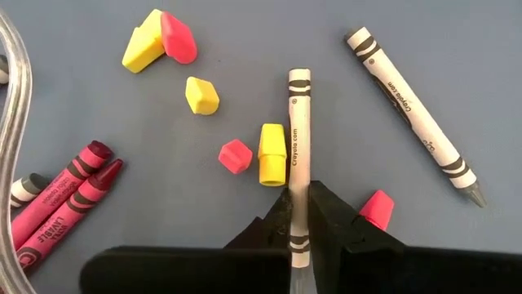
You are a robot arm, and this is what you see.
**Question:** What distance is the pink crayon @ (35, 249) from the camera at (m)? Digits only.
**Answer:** 0.097

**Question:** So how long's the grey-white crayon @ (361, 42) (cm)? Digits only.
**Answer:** 9.1

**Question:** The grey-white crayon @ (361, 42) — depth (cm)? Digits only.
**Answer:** 10.4

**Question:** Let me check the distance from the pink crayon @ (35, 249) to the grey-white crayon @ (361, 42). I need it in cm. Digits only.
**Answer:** 14.7

